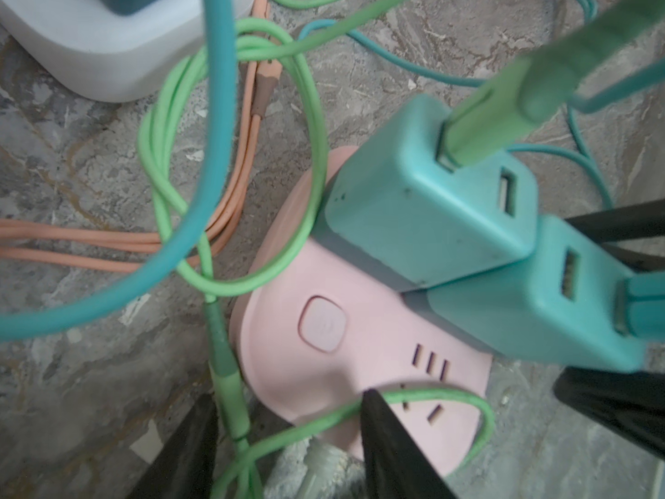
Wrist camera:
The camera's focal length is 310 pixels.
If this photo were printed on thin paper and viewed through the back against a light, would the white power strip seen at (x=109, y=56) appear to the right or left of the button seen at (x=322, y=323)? right
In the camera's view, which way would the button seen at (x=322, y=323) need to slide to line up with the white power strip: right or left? left
